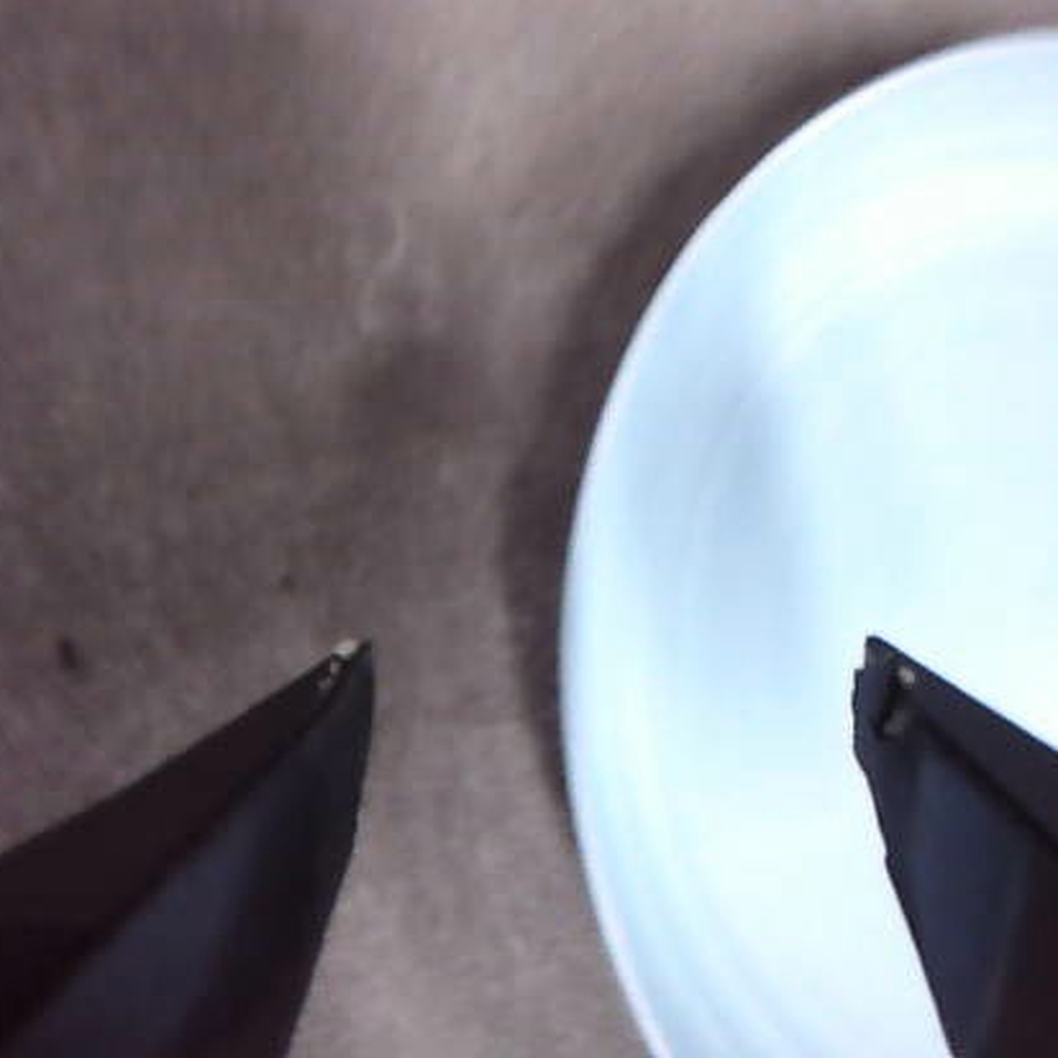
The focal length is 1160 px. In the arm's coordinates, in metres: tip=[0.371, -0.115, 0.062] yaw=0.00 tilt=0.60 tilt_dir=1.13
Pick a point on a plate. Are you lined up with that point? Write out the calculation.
Plate: pixel (1010, 470)
Going straight down, the gripper lands at: (551, 711)
Offset right in the picture ≈ 0.086 m
Offset up in the picture ≈ 0.039 m
Picture right, in the arm's axes = (cos(yaw), sin(yaw)) = (cos(0.00), sin(0.00)) = (1.000, 0.000)
Picture up, in the arm's axes = (-sin(yaw), cos(yaw)) = (0.000, 1.000)
Move = offset right * picture right + offset up * picture up = 0.086 * (1.000, 0.000) + 0.039 * (0.000, 1.000) = (0.086, 0.039) m
Goal = tip + move = (0.371, -0.115) + (0.086, 0.039) = (0.457, -0.076) m
Length of the move = sqrt(0.086^2 + 0.039^2) = 0.094 m
Lined up (within 0.02 m)? 0.094 >= 0.02, so no
